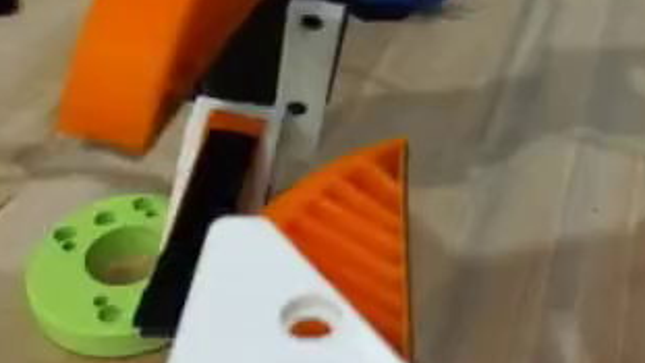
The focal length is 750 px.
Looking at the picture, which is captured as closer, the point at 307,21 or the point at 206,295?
the point at 206,295

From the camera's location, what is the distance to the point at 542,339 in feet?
1.140

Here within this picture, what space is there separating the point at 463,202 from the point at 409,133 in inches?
2.61

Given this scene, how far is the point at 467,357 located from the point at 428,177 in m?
0.124

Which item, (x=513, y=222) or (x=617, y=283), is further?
(x=513, y=222)

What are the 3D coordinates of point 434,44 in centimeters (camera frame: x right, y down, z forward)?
(8.3, -10.1, 54.8)

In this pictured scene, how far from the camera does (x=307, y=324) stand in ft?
0.478

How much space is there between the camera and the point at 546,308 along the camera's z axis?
1.185 feet

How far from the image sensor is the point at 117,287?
349 mm

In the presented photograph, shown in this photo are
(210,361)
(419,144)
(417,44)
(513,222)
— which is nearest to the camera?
(210,361)

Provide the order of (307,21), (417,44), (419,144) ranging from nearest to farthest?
(307,21)
(419,144)
(417,44)

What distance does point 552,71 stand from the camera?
1.706ft

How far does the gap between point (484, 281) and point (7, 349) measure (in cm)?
22.0

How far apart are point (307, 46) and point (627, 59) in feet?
1.225

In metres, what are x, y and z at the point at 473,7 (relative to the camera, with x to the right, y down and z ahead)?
(0.122, -0.140, 0.591)

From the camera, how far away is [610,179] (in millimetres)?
432

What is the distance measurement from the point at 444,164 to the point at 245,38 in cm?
22.9

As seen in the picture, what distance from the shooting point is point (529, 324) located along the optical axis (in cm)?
35.4

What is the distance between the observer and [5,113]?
1.583 feet

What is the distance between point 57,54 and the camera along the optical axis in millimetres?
532

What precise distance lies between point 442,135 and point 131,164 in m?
0.184

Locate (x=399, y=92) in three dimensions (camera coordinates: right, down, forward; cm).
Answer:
(5.2, -6.0, 50.1)

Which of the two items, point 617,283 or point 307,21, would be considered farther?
point 617,283
